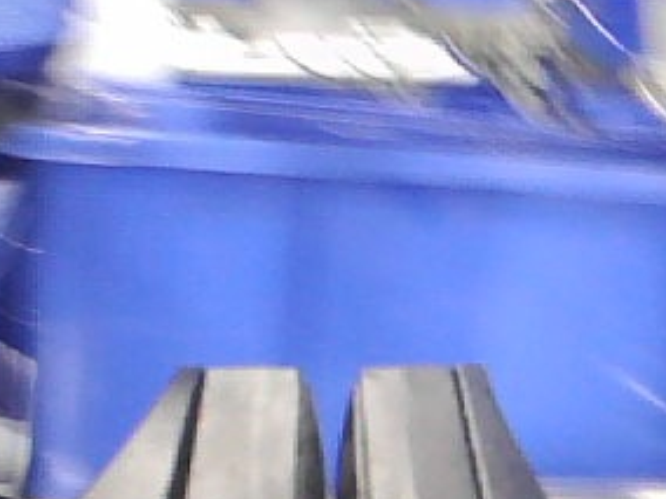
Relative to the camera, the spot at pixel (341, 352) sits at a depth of 561 millimetres.
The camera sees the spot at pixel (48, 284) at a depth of 532 millimetres.
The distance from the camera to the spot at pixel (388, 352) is 571 millimetres.
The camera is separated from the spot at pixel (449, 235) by 564 millimetres.
